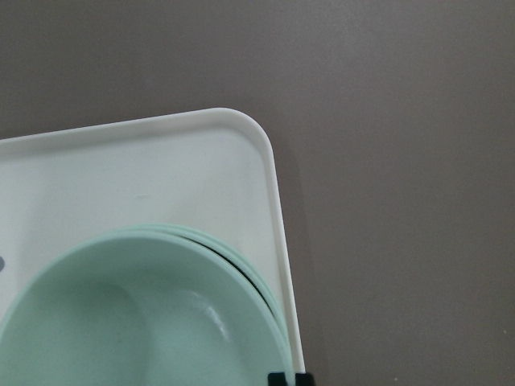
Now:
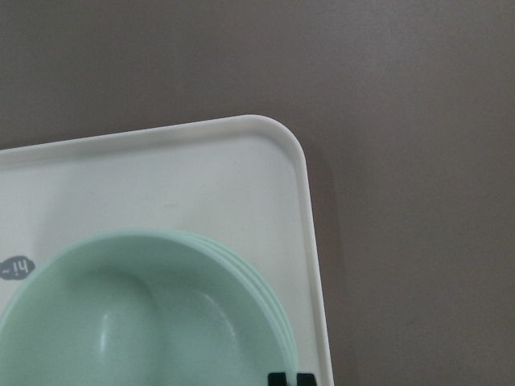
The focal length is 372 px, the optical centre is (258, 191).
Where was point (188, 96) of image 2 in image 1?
[158, 90]
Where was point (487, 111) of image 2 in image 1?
[435, 103]
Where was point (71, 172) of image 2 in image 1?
[40, 166]
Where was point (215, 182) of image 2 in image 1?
[186, 173]
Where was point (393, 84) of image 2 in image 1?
[351, 78]
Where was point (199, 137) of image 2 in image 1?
[169, 129]
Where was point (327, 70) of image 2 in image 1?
[290, 65]
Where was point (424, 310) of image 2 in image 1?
[383, 286]
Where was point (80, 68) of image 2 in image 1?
[46, 63]
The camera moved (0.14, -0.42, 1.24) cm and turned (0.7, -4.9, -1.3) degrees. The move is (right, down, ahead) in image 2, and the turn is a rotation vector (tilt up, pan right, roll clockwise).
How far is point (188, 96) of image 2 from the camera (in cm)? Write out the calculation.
Same point in image 1: (158, 90)
Lens distortion: small
Without the rotation = (158, 90) rotated by (-0.7, 4.9, 1.3) degrees = (194, 95)
Shift in x = 194 - 188 = 6 px, too small to triangulate
Estimated depth ≈ 24.8 cm
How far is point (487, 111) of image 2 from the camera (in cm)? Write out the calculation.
Same point in image 1: (435, 103)
Lens distortion: small
Without the rotation = (435, 103) rotated by (-0.7, 4.9, 1.3) degrees = (477, 108)
Shift in x = 477 - 487 = -10 px
Pixels from centre = 477 - 258 = 219 px
Depth = (focal length * move right - pixels from centre * move ahead) / shift = (372 * 0.14 - 219 * 1.24) / (-10) = (52.08 - 271.56) / (-10) = -219.48 / (-10) = 21.9 cm
